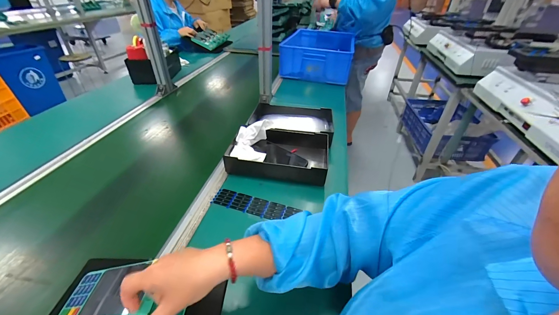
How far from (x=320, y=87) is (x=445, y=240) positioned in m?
1.037

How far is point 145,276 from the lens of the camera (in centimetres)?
27.8

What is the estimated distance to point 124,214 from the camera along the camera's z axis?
75.4cm

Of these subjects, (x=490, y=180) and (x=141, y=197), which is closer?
(x=490, y=180)

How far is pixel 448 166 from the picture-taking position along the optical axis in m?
1.437

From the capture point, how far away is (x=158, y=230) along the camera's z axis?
2.615 ft

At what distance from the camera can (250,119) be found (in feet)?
2.699

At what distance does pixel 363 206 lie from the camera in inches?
11.83

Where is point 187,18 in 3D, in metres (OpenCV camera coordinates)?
(-0.715, -1.074, 1.843)

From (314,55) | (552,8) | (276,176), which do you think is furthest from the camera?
(552,8)

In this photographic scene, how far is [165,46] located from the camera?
49.74 inches

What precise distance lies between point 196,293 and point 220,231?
19.6cm

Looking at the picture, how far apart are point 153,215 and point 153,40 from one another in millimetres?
676

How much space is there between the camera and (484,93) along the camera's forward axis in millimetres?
1063

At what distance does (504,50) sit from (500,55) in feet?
0.156

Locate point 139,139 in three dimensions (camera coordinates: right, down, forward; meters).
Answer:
(-0.522, -0.066, 0.888)

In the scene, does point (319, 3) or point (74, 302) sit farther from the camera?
point (319, 3)

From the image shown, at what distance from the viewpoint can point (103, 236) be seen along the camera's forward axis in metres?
0.732

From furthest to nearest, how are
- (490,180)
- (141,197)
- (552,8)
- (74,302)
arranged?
(552,8)
(141,197)
(74,302)
(490,180)

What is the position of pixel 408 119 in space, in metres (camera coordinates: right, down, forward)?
(1.026, -0.299, 1.888)

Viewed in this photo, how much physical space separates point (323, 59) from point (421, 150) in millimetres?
1081

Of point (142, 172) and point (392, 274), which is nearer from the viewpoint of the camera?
point (392, 274)

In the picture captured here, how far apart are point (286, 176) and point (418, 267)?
0.382 meters
